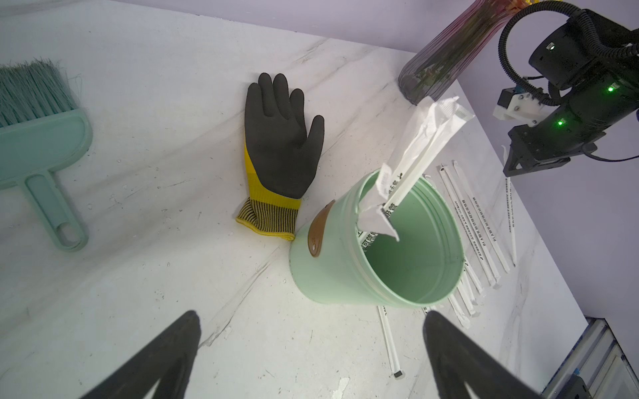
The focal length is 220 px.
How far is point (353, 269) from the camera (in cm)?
16.3
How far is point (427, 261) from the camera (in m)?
0.209
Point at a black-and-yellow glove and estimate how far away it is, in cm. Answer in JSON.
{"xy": [283, 154], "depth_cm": 31.4}
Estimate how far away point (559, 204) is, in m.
0.542
